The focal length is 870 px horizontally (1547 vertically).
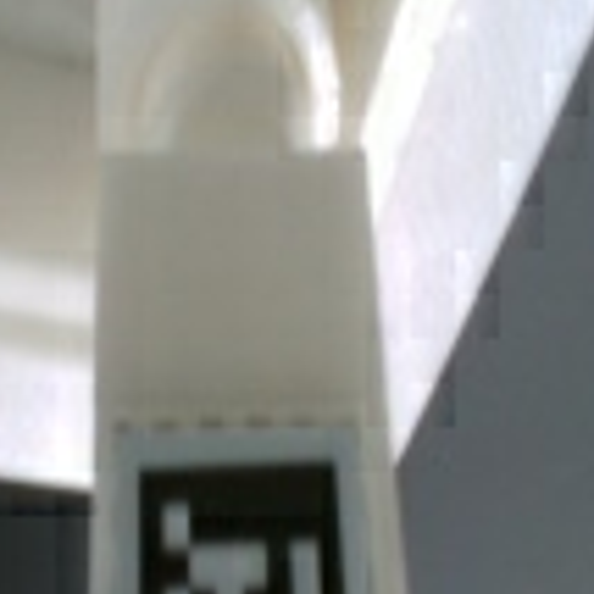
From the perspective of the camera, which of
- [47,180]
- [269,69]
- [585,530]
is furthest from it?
[585,530]

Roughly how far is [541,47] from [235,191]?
54 millimetres

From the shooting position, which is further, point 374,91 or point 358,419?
point 374,91

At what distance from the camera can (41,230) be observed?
12.7 centimetres

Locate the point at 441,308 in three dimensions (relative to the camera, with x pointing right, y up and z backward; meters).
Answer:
(0.023, -0.001, -0.143)

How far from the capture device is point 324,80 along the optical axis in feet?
0.379

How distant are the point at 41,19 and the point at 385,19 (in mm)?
55

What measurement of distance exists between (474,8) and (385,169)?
0.056ft

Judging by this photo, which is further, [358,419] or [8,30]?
[8,30]

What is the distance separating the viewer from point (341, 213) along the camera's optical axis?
0.281 ft

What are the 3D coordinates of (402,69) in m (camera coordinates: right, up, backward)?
(0.014, 0.017, -0.118)

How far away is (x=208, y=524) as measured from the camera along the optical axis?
0.075 m

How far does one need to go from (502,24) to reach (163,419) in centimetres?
6.2

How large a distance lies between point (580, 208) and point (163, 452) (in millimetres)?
127

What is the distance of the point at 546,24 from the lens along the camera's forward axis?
0.120 metres

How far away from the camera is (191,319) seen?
0.080m

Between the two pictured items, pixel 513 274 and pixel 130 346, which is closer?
pixel 130 346

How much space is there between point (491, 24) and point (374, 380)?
46mm

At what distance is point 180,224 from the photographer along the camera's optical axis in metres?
0.083

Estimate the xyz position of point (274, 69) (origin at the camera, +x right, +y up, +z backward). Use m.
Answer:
(-0.003, 0.016, -0.111)

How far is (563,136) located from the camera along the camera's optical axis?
17.3 cm

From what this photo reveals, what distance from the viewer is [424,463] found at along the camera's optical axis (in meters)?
0.213

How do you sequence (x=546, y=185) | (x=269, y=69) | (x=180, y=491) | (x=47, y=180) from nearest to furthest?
(x=180, y=491), (x=269, y=69), (x=47, y=180), (x=546, y=185)
